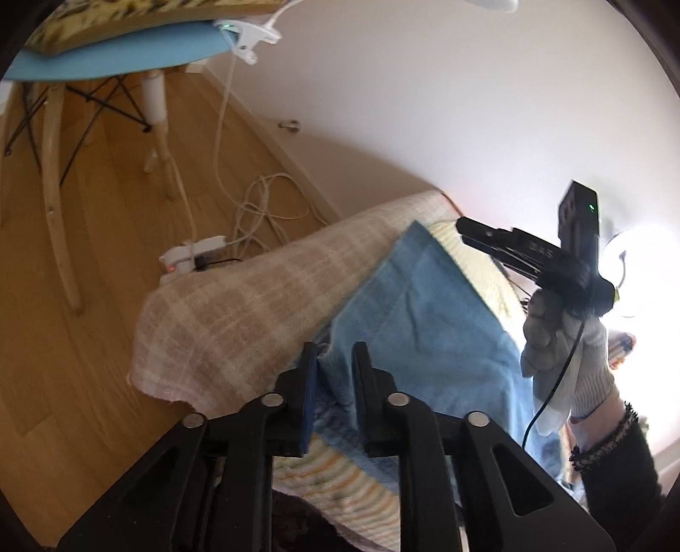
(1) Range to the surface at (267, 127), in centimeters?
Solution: approx. 78.4cm
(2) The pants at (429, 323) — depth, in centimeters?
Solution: approx. 20.2cm
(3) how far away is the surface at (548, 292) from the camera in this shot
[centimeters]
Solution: approx. 17.7cm
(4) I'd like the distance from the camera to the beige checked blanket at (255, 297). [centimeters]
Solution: approx. 14.4cm
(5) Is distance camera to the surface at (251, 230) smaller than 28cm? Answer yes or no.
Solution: no
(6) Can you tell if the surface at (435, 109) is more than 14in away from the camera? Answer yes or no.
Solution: yes
